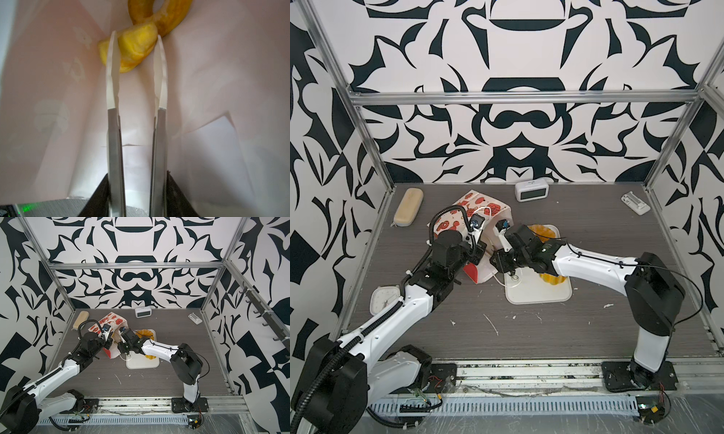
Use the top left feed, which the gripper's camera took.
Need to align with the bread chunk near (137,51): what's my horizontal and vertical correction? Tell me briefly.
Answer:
About 0.1 centimeters to the right and 8.2 centimeters up.
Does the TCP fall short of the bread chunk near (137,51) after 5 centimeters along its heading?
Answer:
yes
